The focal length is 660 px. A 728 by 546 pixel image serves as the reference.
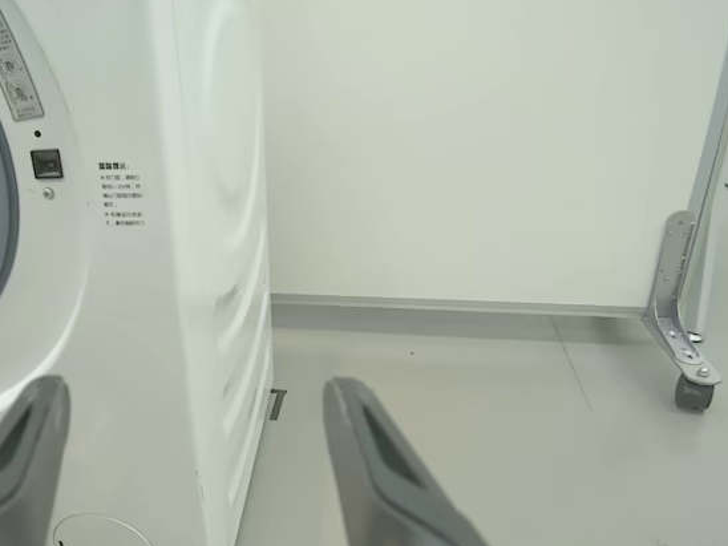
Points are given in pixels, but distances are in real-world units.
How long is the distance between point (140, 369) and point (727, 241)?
1530 mm

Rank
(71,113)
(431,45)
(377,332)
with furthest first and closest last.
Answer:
(377,332) → (431,45) → (71,113)

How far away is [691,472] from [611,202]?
396 mm

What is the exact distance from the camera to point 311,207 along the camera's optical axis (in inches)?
43.31

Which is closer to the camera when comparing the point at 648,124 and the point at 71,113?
the point at 71,113

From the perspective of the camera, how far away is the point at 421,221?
3.650 ft

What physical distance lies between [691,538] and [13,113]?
817 millimetres

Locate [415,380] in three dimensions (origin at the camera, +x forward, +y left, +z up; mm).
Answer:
(1108, -80, -173)

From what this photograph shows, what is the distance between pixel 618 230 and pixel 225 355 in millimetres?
719

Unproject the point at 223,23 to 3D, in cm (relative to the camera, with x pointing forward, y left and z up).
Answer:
(61.8, 12.6, 22.3)

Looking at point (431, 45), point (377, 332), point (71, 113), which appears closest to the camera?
point (71, 113)

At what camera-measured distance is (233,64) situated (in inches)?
26.24

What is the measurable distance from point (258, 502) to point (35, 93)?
557mm

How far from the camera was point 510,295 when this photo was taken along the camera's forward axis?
1.17 m

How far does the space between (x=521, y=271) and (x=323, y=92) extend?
0.42m

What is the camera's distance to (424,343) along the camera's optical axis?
48.35 inches

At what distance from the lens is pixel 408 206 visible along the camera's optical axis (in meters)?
1.10

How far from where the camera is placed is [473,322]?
1.32 metres

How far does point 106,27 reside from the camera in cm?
40.2

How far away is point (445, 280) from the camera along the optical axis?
115.9 cm

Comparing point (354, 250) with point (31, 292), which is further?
point (354, 250)

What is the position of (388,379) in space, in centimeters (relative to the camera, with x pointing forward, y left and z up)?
(110.1, -3.9, -17.0)

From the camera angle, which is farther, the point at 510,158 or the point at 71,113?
the point at 510,158
